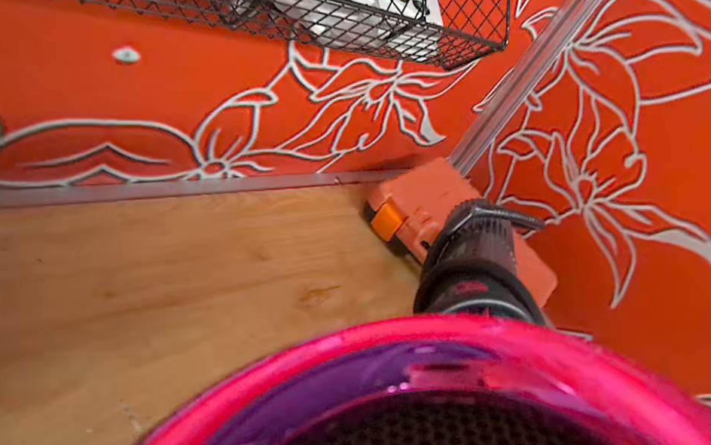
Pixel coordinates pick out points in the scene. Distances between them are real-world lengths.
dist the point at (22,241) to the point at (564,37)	725 mm
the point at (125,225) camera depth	538 mm
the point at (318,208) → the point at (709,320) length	569 mm
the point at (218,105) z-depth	559 mm
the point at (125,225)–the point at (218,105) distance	143 mm
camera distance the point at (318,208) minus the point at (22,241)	199 mm
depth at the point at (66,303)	462 mm
